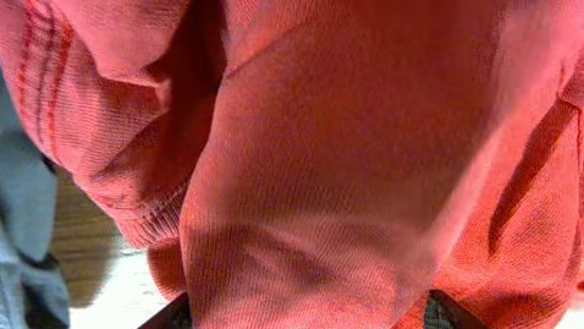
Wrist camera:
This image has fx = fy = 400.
How much is the distance from point column 475, row 152 to point column 23, row 38 in m? Answer: 0.108 m
Can you tell how far point column 475, row 152 is from the camera in m? Answer: 0.090 m
Calculate the distance from point column 275, row 280 to point column 174, row 20. In m, please. Answer: 0.066 m
What distance separates point column 383, row 81 from point column 406, row 154 in m? Answer: 0.017 m
Check whether the distance from the camera to point column 543, row 109 exceeds 0.19 m. Answer: no
